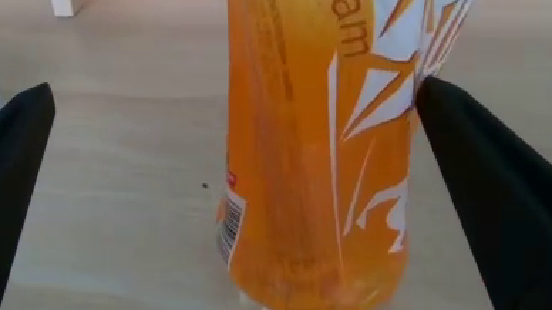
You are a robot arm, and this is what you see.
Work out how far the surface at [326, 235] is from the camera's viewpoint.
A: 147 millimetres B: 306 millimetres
A
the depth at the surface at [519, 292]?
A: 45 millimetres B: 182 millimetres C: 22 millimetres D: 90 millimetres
D
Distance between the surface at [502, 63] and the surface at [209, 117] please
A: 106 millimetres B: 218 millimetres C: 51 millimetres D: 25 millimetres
B
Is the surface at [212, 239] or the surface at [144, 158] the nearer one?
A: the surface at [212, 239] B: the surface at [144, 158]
A
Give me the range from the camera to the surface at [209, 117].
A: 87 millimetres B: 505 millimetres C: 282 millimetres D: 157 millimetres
C
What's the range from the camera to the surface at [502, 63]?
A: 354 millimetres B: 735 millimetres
A
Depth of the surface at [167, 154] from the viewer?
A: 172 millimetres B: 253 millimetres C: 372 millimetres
B
